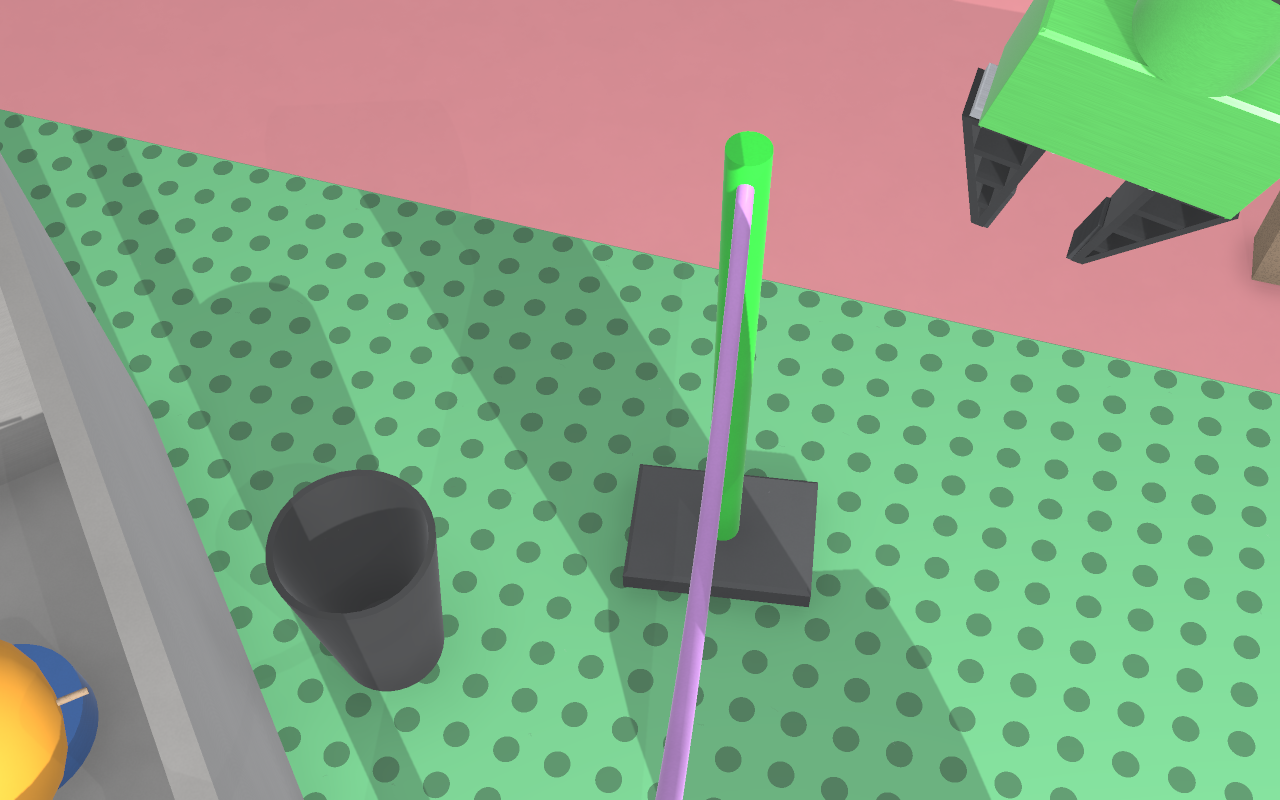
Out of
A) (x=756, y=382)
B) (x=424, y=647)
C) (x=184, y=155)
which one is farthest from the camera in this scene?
(x=184, y=155)

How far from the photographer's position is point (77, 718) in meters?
0.571

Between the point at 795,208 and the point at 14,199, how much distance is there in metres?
1.502

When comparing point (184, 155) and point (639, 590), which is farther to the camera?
point (184, 155)

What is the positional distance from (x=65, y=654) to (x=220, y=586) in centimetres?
7.3

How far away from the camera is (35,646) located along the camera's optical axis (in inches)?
23.23

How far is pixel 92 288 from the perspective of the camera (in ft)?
2.408

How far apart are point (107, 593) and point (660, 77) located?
1.798 m

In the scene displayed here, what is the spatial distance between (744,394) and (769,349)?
0.597ft

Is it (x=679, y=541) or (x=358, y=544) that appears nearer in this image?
(x=358, y=544)

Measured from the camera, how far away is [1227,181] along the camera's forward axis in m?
0.414

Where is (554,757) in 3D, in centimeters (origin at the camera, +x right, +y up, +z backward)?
(-3.7, -15.6, -58.0)

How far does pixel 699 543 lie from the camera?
1.222ft

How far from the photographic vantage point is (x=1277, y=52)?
35.7cm

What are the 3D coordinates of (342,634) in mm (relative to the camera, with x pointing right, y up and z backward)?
(-118, -93, -528)

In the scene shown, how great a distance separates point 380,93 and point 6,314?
156.0cm

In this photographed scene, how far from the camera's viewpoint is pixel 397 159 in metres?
1.992

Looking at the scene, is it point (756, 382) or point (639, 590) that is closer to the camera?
point (639, 590)

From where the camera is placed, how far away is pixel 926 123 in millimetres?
2015

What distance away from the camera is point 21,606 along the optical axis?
62.2 cm

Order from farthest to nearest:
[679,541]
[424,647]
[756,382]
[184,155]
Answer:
1. [184,155]
2. [756,382]
3. [679,541]
4. [424,647]

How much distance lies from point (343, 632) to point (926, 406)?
0.319 metres

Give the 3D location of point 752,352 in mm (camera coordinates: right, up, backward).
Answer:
(43, 18, -504)
